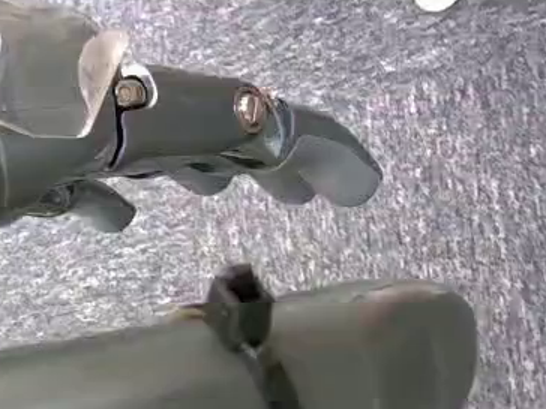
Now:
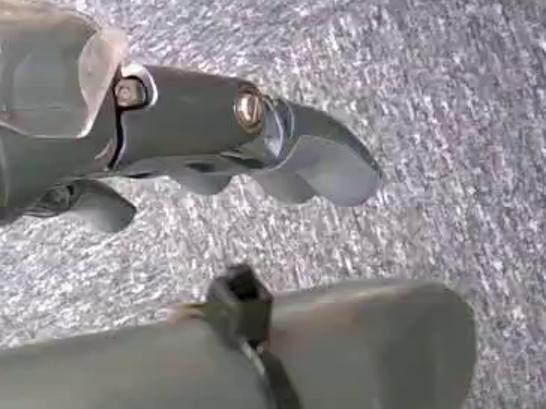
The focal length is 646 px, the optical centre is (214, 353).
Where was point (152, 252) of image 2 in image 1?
[185, 268]
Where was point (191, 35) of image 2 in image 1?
[270, 62]
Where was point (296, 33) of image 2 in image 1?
[376, 87]
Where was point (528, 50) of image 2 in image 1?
out of view
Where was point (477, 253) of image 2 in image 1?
[511, 349]
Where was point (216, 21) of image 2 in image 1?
[299, 55]
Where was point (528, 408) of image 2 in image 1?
out of view
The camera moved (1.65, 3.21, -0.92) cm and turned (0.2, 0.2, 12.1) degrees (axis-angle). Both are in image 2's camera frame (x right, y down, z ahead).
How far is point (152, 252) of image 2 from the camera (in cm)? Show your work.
In image 1: (185, 268)
Lens distortion: small
Corrected for the turn = (185, 268) rotated by (-0.2, -0.2, -12.1) degrees = (166, 278)
Parallax in y = 278 − 252 = 26 px
Pixels from centre = 278 − 353 = -75 px
Depth = (focal length × move down − pixels from centre × move ahead) ÷ parallax = (646 × 3.21 − (-75) × (-0.92)) ÷ 26 = (2073.66 − 69) ÷ 26 = 2004.66 ÷ 26 = 77.1 cm
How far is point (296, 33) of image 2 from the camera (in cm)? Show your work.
In image 1: (376, 87)
Lens distortion: small
Corrected for the turn = (376, 87) rotated by (-0.2, -0.2, -12.1) degrees = (314, 62)
Parallax in y = 62 − 33 = 29 px
Pixels from centre = 62 − 353 = -291 px
Depth = (focal length × move down − pixels from centre × move ahead) ÷ parallax = (646 × 3.21 − (-291) × (-0.92)) ÷ 29 = (2073.66 − 267.72) ÷ 29 = 1805.94 ÷ 29 = 62.3 cm
